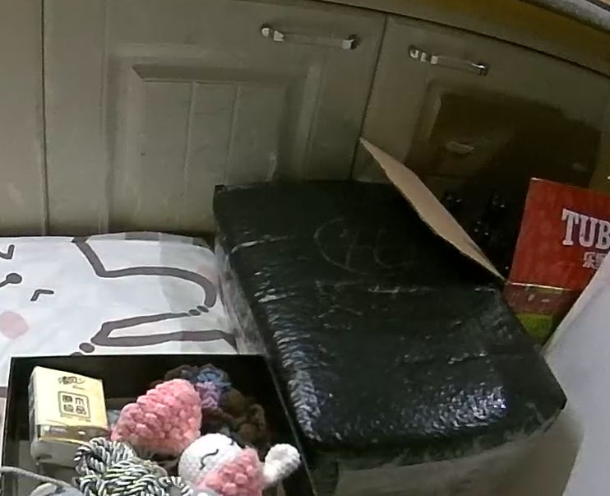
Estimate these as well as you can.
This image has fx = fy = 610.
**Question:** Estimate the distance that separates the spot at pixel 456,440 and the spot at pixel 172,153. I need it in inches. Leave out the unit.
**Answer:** 16.5

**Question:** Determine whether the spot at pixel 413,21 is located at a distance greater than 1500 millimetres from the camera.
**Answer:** No

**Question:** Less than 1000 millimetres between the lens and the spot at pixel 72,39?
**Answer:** Yes

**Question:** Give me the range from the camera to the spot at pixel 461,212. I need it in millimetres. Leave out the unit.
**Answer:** 733

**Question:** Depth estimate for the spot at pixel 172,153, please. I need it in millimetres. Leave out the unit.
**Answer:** 661

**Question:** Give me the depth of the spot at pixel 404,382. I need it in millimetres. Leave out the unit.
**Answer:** 464

